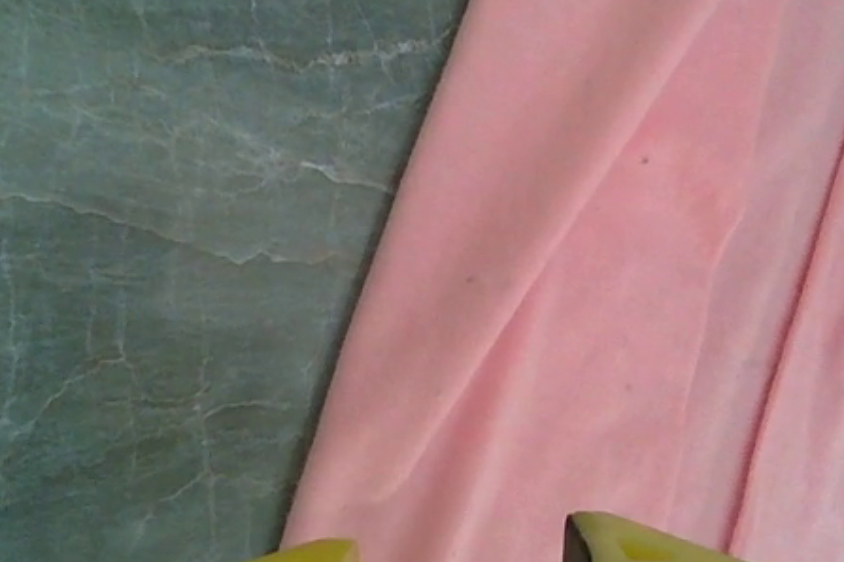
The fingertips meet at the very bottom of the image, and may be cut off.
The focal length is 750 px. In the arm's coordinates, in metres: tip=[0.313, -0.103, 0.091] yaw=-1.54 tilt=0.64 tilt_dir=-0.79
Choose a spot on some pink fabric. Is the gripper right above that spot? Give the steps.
Pink fabric: pixel (680, 295)
Where the gripper would land: (292, 428)
Error right in the picture: about 0.110 m
Error up in the picture: about 0.025 m
Picture right, in the arm's axes = (cos(yaw), sin(yaw)) = (cos(-1.54), sin(-1.54)) = (0.031, -1.000)
Picture up, in the arm's axes = (-sin(yaw), cos(yaw)) = (1.000, 0.031)
Move = error right * picture right + error up * picture up = 0.110 * (0.031, -1.000) + 0.025 * (1.000, 0.031) = (0.028, -0.109) m
Target = tip + move = (0.313, -0.103) + (0.028, -0.109) = (0.341, -0.212) m
Length of the move = sqrt(0.028^2 + (-0.109)^2) = 0.113 m
Lined up (within 0.02 m)? 0.113 >= 0.02, so no
